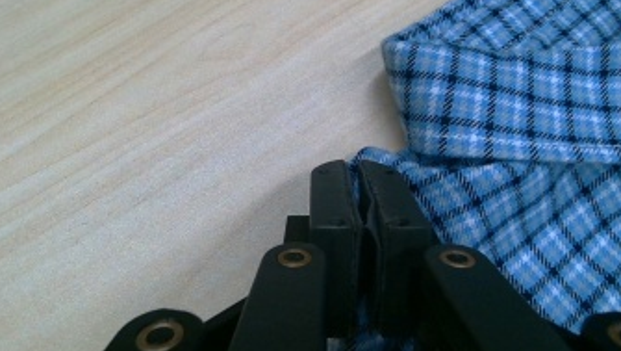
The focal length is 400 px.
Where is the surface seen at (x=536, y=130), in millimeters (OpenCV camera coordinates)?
(57, -11, 100)

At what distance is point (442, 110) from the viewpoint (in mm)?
101

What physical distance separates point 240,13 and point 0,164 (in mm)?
85

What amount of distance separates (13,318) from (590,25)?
0.628 ft

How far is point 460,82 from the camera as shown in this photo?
0.10 metres

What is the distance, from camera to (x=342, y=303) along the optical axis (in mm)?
73

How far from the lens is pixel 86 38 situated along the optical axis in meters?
0.13

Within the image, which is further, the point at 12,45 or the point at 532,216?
the point at 12,45

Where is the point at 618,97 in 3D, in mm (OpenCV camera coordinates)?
(83, -21, 106)

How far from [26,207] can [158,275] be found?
43mm

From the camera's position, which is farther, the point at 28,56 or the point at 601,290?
the point at 28,56

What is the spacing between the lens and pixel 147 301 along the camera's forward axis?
0.10 metres

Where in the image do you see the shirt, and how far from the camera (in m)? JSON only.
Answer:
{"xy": [555, 112], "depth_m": 0.103}

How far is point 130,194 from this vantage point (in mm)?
114

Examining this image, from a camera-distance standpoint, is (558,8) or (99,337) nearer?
(99,337)

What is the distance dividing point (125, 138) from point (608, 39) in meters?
0.16

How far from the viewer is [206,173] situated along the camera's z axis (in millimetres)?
116

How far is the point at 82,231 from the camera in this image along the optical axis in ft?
0.36
